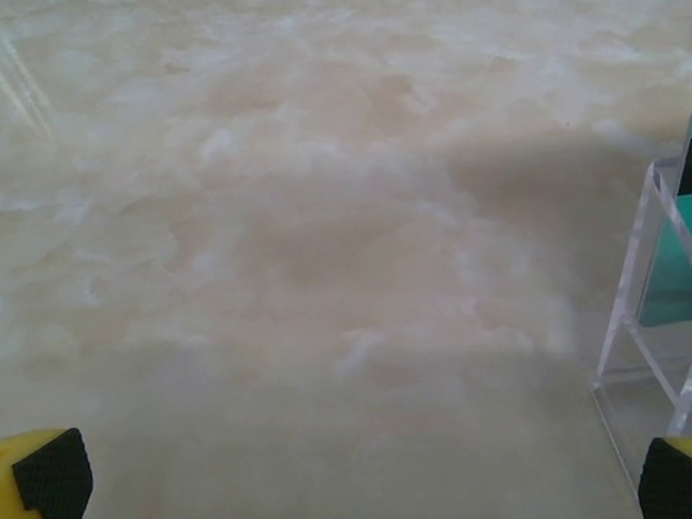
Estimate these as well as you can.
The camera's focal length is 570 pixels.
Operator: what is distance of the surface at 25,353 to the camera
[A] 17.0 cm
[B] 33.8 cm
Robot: A
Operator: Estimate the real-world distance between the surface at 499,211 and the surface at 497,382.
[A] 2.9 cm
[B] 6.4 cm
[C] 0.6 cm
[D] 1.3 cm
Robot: B
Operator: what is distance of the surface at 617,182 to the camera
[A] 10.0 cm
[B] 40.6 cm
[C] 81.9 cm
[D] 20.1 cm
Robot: D
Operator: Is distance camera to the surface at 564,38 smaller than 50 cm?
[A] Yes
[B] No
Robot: A
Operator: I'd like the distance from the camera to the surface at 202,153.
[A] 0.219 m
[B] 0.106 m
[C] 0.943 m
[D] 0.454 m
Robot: A
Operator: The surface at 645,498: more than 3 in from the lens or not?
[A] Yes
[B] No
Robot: A
